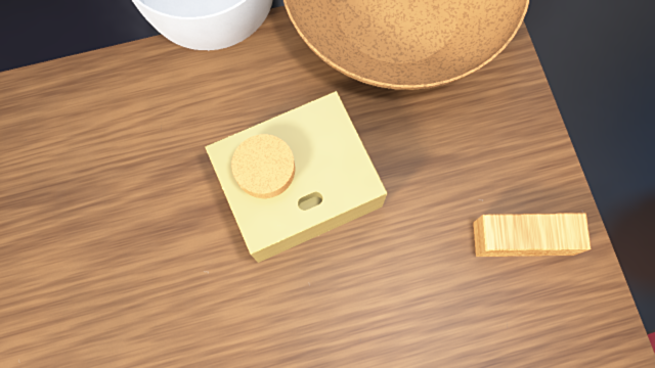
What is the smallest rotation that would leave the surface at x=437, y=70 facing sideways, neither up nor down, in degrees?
49
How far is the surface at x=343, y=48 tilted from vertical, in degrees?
52
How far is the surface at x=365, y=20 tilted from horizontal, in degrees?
0
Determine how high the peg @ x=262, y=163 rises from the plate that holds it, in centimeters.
1.2
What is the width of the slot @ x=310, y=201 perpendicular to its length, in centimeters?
0.9
